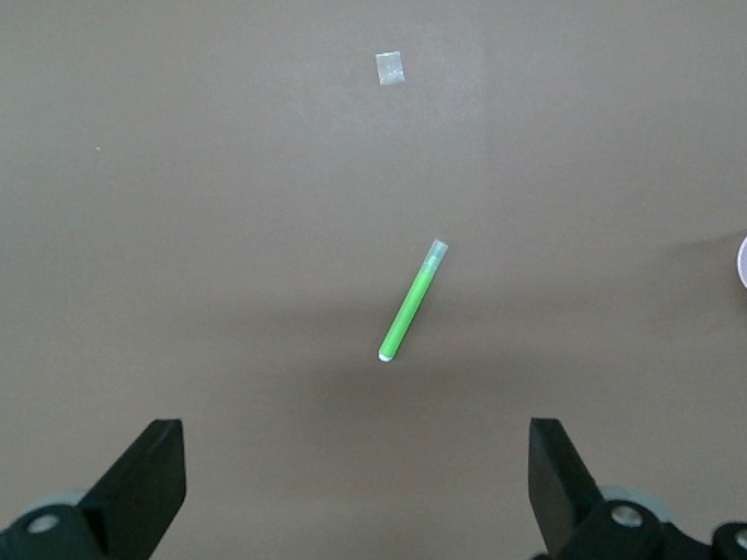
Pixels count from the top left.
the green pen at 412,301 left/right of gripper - Right
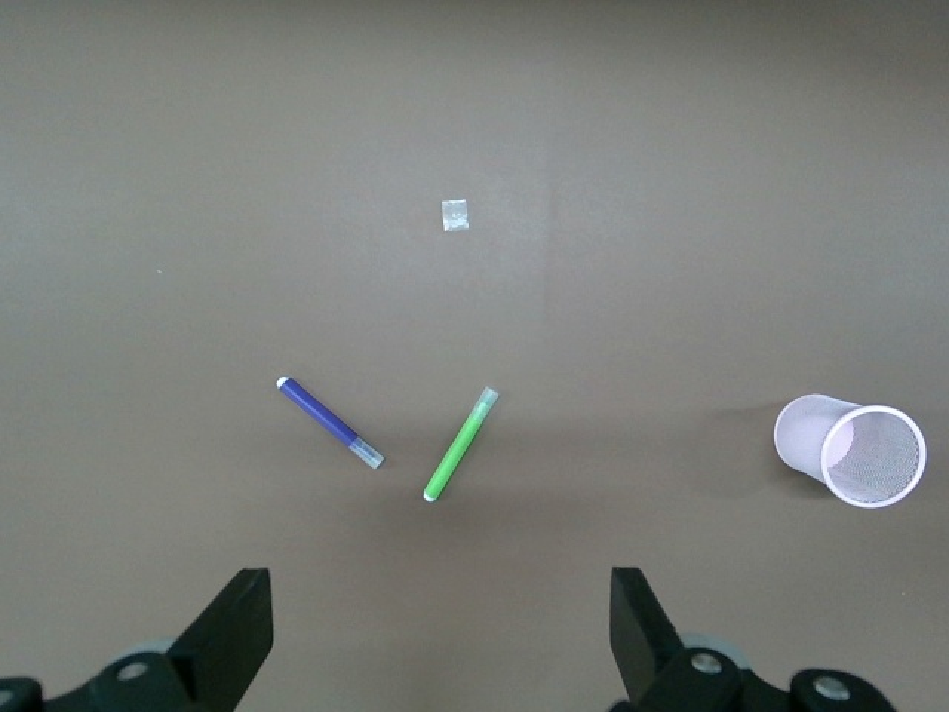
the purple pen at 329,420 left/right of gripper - Left
